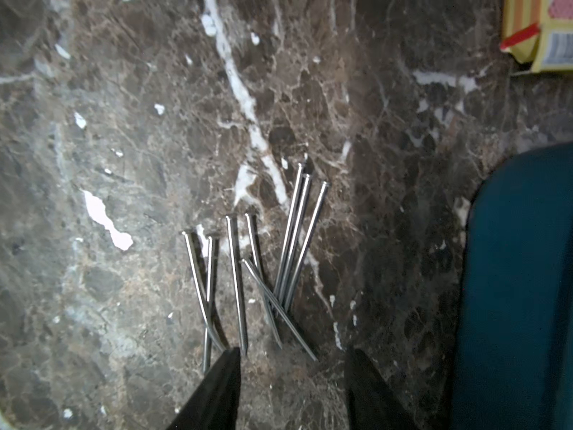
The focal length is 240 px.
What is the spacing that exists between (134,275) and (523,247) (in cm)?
17.9

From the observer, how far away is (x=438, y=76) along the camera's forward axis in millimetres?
131

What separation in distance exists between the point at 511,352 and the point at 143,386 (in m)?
0.179

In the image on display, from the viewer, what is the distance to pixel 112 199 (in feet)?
0.375

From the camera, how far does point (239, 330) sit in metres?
0.130

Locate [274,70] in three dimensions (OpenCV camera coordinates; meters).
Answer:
(-0.006, -0.065, 0.118)

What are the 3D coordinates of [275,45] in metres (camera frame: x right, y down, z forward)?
(-0.005, -0.075, 0.117)

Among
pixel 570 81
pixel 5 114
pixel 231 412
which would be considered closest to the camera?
pixel 231 412

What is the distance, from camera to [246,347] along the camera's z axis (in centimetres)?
13.2

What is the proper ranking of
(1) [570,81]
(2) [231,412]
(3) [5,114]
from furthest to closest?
(1) [570,81], (3) [5,114], (2) [231,412]

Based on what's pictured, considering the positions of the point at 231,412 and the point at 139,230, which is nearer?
the point at 231,412

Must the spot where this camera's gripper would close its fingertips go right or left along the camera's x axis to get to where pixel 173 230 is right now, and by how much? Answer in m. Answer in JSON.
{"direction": "left", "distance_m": 0.058}

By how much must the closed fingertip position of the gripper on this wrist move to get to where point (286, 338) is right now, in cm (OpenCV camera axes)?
(-0.2, 1.3, 4.2)

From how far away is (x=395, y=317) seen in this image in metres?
0.145

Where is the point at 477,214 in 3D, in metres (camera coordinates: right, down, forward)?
(0.105, 0.000, 0.131)

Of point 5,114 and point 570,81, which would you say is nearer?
point 5,114

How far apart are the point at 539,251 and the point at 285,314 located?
0.382ft

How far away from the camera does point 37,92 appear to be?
0.105m

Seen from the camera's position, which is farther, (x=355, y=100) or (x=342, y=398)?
(x=342, y=398)

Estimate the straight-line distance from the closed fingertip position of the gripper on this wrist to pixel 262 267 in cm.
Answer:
4.6

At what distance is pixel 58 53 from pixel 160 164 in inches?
2.23

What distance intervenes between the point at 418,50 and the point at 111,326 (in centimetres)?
20.6

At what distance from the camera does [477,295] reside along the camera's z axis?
0.412 ft

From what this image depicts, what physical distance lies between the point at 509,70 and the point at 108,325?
0.251 m

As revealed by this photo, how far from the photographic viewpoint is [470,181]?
14.2 cm

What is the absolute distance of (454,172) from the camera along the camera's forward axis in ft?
0.458

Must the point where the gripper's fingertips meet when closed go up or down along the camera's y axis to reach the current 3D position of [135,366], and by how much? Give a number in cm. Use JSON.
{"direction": "down", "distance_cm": 2.1}
